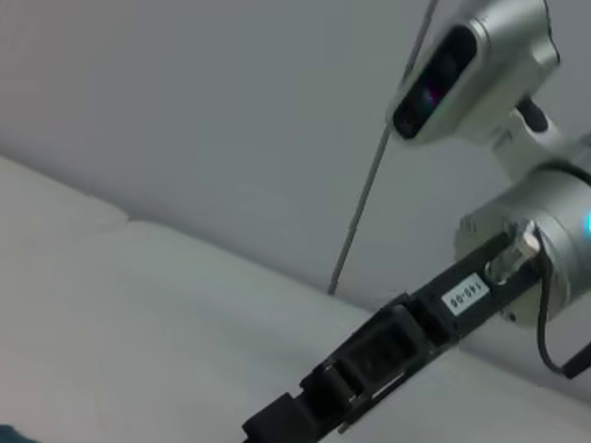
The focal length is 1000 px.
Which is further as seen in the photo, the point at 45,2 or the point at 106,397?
the point at 45,2

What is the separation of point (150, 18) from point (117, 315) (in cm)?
33.2

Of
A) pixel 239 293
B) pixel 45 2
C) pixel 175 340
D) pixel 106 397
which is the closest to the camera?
pixel 106 397

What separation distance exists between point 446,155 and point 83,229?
301 millimetres

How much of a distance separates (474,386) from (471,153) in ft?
0.623

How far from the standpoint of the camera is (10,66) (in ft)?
3.044

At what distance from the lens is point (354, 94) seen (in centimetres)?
83.6

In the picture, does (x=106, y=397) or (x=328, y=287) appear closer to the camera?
(x=106, y=397)

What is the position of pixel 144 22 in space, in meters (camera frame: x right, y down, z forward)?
(-0.134, -0.176, 0.883)

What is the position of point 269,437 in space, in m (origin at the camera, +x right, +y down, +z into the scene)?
(-0.011, 0.086, 0.402)

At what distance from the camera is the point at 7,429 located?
13.94 inches

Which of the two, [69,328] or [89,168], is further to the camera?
[89,168]

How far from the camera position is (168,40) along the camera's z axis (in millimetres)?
878

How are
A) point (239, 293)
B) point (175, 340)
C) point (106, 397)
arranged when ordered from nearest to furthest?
point (106, 397) → point (175, 340) → point (239, 293)

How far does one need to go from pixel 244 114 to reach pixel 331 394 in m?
0.489

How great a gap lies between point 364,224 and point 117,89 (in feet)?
0.836

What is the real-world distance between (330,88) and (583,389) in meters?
0.320

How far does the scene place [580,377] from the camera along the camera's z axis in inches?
31.76

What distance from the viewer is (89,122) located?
0.911 m

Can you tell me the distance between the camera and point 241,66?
0.862 m

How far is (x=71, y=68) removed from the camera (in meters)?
0.910

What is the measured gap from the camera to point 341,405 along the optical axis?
0.410 m

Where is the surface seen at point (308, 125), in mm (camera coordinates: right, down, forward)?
(11, -81, 851)
